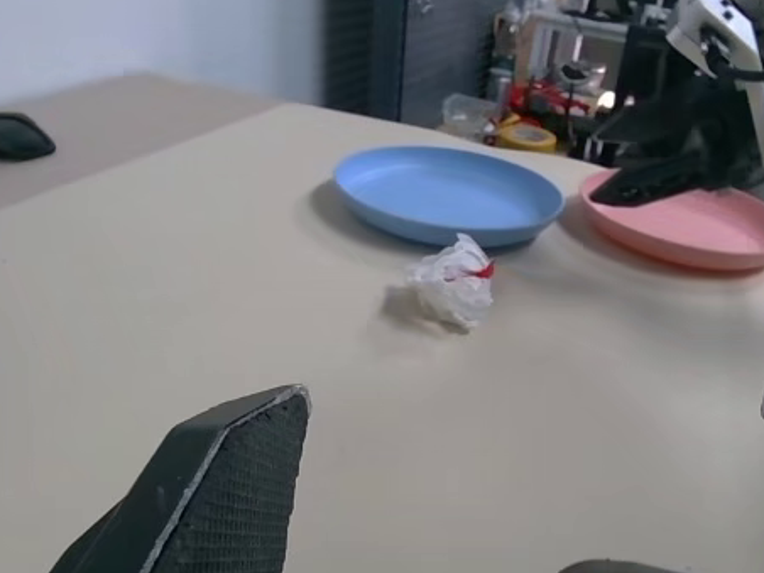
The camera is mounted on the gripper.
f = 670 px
Is the white tissue located at (447, 286) more than 2.2 cm in width? (Y/N)
Answer:
Y
Give me the range from the camera to the white tissue located at (447, 286). I need it in cm. Digits only.
Answer:
39.7
